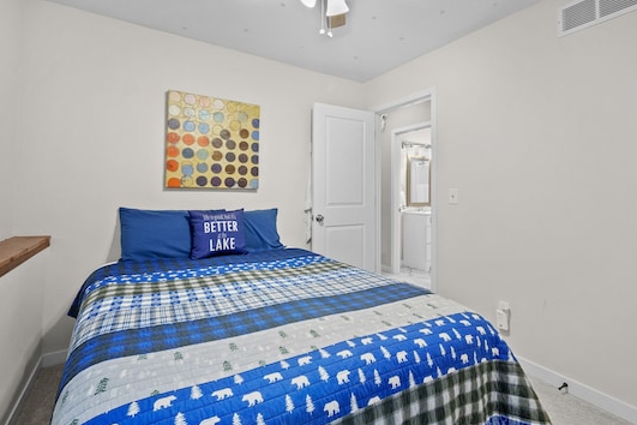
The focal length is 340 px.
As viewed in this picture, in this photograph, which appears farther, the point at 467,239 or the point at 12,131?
the point at 467,239

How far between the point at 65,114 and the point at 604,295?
3.57 meters

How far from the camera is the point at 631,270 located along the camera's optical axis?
1.80m

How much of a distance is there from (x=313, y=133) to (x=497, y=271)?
1.95 metres

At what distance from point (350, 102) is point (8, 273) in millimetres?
3135

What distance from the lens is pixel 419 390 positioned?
1050 millimetres

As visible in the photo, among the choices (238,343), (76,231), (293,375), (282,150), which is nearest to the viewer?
(293,375)

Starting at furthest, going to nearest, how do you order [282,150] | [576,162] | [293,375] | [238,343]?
[282,150] > [576,162] > [238,343] > [293,375]

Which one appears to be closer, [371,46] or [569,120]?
[569,120]

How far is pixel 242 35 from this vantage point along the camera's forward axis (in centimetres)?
269

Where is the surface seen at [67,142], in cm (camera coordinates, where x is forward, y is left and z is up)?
(237, 174, 49)

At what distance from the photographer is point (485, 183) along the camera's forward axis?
2.53 meters

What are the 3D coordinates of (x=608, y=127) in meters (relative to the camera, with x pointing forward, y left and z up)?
(1.86, -1.62, 0.47)

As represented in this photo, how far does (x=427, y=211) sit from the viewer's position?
5130 millimetres

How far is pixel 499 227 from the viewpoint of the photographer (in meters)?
2.44

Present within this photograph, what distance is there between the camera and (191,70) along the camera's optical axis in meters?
2.79

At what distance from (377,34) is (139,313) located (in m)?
2.51

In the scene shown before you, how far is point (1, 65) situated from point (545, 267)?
3449mm

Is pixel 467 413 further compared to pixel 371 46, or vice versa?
pixel 371 46

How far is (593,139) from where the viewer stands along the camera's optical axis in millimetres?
1925

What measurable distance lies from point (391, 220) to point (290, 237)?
6.51 ft

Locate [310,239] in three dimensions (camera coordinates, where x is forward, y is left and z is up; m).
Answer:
(3.36, 0.08, -0.26)

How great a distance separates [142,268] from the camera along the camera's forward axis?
2040mm
